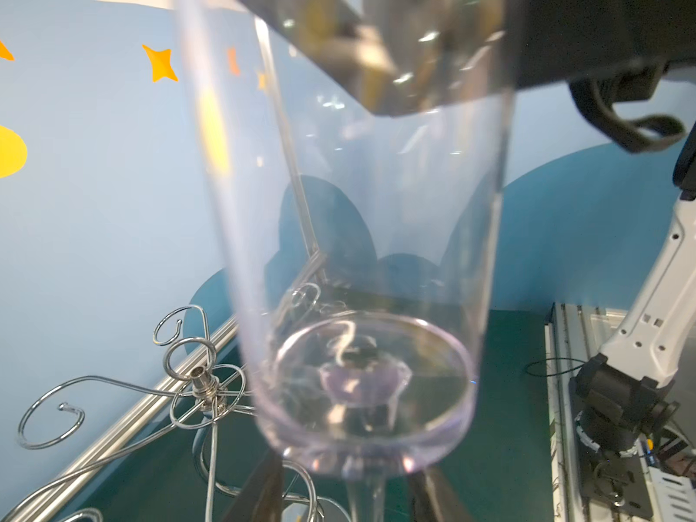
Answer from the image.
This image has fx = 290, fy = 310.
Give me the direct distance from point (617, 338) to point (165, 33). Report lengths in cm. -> It comes to 88.5 centimetres.
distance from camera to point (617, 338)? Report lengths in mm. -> 365 millimetres or so.
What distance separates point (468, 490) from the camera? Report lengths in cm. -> About 40.2 centimetres.
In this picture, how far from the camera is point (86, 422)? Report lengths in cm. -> About 48.4 centimetres.
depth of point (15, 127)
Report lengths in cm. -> It's about 41.9 centimetres away.
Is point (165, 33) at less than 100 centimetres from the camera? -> Yes
